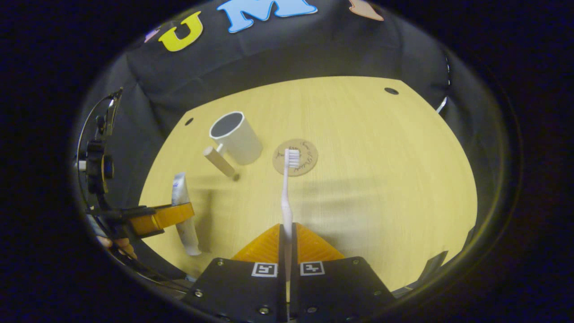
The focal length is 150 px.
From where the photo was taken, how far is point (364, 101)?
348 millimetres

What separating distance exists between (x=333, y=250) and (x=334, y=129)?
11.39 inches

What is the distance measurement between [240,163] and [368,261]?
0.33m

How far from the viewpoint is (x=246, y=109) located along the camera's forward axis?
1.507 feet

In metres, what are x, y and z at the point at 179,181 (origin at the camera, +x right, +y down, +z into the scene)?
(-0.186, 0.031, 0.195)

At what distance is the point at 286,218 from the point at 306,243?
0.04 metres

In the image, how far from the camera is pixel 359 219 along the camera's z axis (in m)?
0.20

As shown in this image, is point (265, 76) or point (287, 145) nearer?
point (287, 145)

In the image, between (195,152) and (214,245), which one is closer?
(214,245)

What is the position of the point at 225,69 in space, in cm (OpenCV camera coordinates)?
(-27.3, -47.6, 44.8)

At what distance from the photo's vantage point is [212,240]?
22.3 cm

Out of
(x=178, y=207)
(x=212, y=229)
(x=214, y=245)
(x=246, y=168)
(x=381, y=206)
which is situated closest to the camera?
(x=178, y=207)

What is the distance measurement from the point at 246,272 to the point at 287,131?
330mm

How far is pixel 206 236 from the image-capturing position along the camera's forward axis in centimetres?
23.0

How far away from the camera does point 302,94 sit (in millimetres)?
435

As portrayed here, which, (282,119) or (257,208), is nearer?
(257,208)

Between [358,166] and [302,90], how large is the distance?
0.38 m

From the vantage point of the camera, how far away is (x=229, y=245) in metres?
0.21

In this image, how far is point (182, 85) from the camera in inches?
19.41

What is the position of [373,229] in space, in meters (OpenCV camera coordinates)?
(0.135, 0.114, 0.177)

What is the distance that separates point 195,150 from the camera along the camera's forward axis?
1.309 ft

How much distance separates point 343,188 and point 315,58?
515 mm

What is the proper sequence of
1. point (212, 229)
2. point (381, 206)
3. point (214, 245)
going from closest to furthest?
point (381, 206), point (214, 245), point (212, 229)
